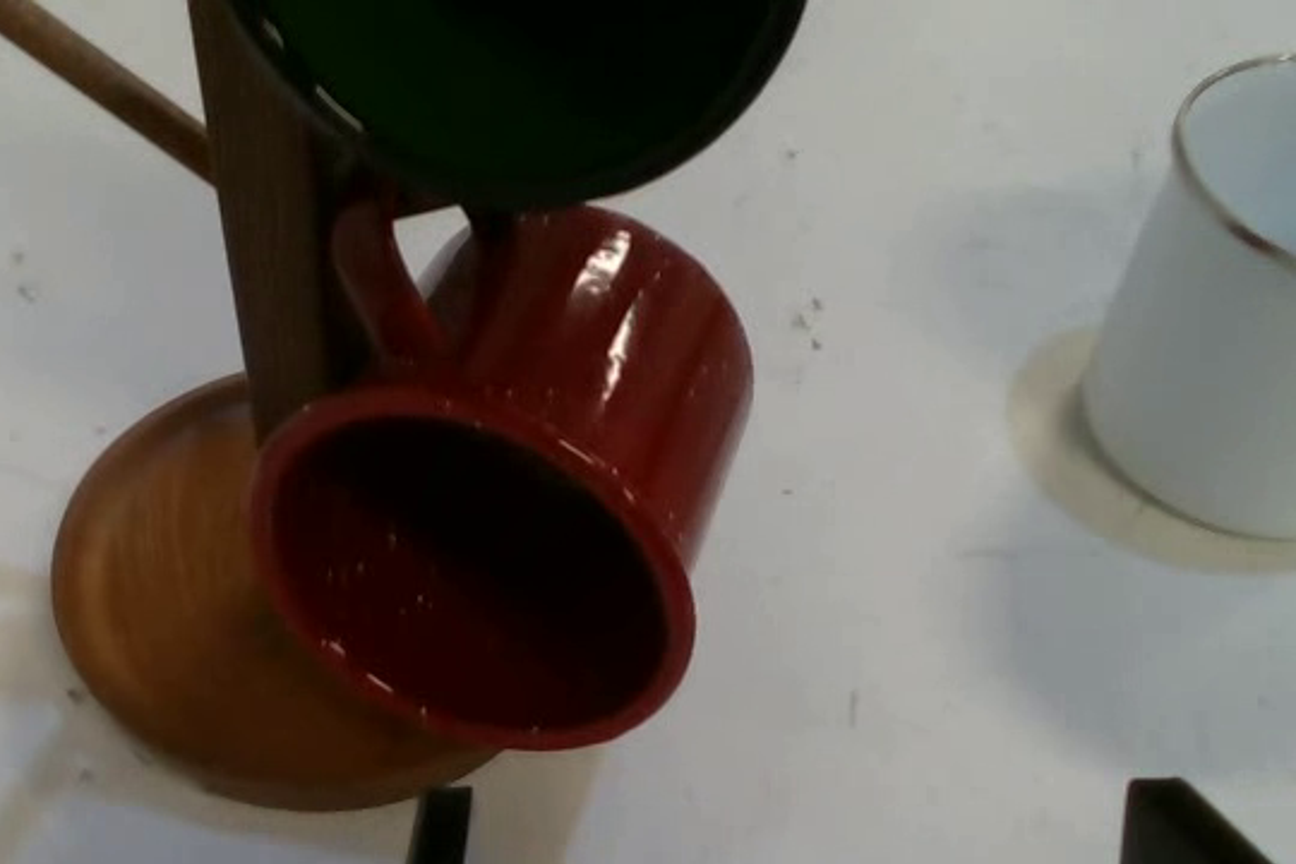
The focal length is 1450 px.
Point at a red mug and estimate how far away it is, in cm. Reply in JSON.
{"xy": [476, 517], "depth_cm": 36.8}
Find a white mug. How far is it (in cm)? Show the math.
Pixel: (1191, 373)
Edges: (1189, 97), (1189, 514)
Span in pixels = 514 - 97 = 417 px
Actual span: about 11.8 cm
Depth = focal length * actual span / span in pixels = 1450 * 11.8 / 417 = 41.0 cm
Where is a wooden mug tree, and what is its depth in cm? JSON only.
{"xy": [174, 634], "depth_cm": 38.4}
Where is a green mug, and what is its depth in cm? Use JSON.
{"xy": [488, 102], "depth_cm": 23.8}
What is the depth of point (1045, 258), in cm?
51.3
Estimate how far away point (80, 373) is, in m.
0.466
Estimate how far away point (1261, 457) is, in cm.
40.5
